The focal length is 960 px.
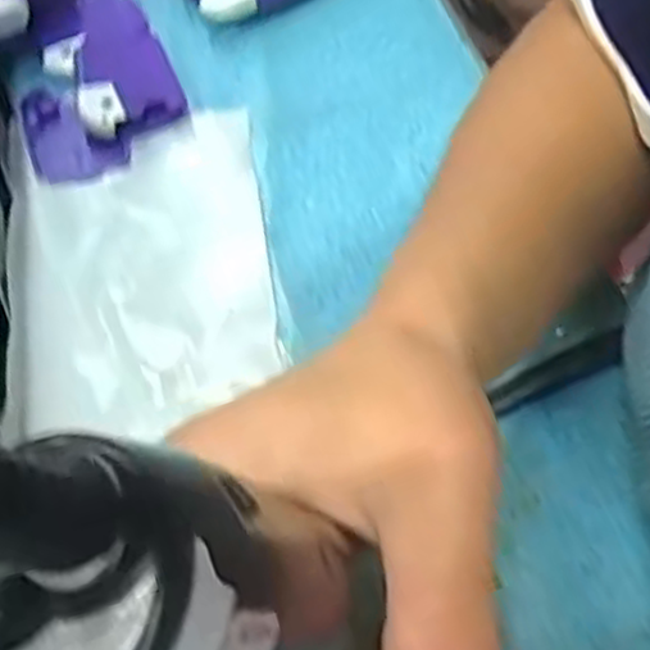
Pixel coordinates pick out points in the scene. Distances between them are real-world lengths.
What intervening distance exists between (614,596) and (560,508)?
1.41 inches

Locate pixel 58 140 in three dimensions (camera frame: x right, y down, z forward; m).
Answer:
(-0.134, -0.092, 0.468)

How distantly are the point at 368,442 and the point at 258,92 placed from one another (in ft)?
1.049

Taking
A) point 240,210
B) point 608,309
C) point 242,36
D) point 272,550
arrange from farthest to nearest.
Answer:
point 242,36, point 240,210, point 608,309, point 272,550

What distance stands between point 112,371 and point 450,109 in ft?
0.705

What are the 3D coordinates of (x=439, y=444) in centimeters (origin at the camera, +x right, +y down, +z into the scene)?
(2.3, 2.4, 19.8)

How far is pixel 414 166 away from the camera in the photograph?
0.459 metres

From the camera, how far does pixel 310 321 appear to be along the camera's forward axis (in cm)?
41.0

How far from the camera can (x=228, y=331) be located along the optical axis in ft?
1.320

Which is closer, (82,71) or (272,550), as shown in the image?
(272,550)

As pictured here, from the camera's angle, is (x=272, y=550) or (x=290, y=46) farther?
(x=290, y=46)

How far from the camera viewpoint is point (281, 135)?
0.469 m

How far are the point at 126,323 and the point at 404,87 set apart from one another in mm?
195

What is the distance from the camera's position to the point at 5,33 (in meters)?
0.468

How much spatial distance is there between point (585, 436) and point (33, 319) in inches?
8.97

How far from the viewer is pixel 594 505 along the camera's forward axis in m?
0.368

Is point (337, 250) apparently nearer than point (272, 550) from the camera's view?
No

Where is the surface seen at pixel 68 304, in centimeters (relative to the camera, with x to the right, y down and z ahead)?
(-11.0, -0.9, 40.7)

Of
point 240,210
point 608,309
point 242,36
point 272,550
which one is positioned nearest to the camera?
point 272,550

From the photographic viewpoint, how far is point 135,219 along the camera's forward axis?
441 millimetres

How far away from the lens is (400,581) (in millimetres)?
181

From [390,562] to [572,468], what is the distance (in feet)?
0.686

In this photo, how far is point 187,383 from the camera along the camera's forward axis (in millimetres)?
391
